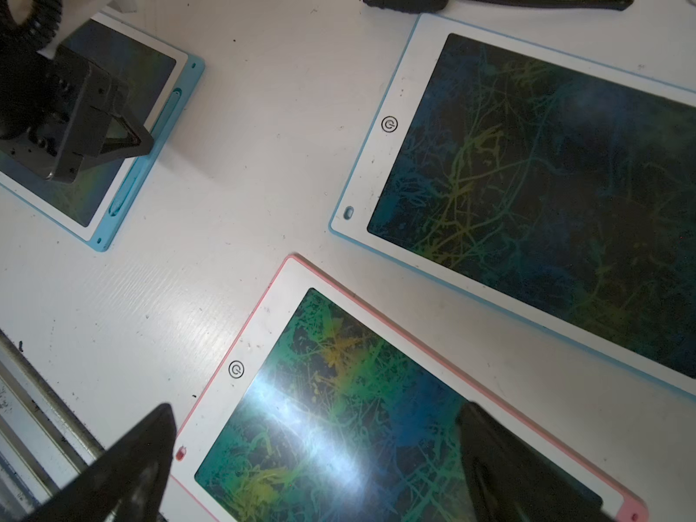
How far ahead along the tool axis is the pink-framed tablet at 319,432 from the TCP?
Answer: 7.7 cm
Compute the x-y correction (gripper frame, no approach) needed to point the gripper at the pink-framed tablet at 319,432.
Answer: right by 0.7 cm; down by 11.5 cm
